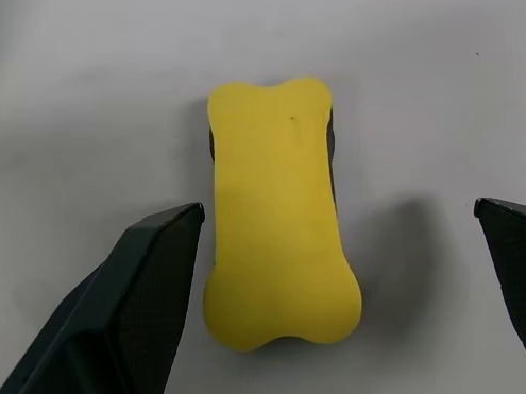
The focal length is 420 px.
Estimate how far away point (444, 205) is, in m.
0.116
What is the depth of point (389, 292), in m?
0.109
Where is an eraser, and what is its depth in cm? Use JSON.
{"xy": [281, 211], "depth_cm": 9.7}
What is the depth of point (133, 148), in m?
0.120
